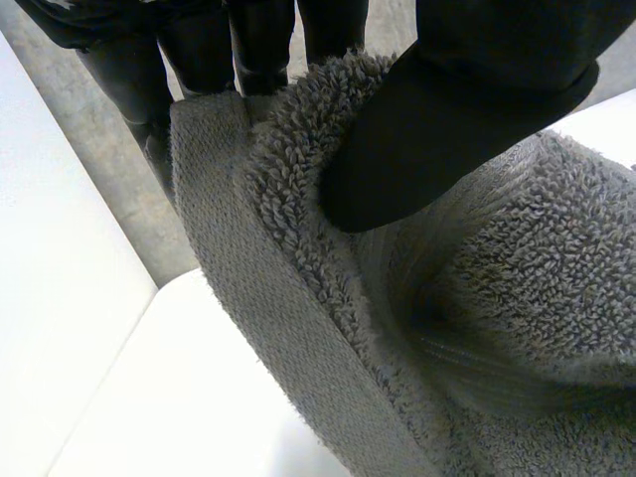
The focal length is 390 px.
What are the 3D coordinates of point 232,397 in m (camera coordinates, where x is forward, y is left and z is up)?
(0.365, 0.082, -0.147)

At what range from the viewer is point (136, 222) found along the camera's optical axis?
2.243 ft

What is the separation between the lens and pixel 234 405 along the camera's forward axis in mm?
355

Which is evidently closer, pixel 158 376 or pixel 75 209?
pixel 158 376

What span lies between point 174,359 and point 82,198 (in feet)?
1.028

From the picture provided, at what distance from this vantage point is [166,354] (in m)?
0.477

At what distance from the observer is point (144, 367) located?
18.42 inches

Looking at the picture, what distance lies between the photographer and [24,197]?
474mm

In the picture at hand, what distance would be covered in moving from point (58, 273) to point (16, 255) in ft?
0.189

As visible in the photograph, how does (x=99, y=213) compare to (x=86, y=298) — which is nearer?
(x=86, y=298)

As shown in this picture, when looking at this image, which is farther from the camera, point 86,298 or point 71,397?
point 86,298

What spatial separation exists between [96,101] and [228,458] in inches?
22.49

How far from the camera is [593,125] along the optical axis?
618 millimetres

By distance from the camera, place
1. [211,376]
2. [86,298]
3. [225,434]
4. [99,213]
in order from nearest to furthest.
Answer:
[225,434] → [211,376] → [86,298] → [99,213]

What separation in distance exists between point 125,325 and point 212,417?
0.921ft

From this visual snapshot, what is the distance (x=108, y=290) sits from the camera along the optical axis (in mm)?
561

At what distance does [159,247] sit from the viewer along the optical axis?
0.704 metres

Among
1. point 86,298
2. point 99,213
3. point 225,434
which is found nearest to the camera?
point 225,434

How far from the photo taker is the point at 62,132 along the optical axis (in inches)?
24.29

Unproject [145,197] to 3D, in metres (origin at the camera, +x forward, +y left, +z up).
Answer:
(0.671, 0.299, 0.077)

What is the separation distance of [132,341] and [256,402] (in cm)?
27.9

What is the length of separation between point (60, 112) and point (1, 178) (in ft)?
0.696

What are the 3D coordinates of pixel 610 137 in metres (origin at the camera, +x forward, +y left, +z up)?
(0.550, -0.415, 0.148)
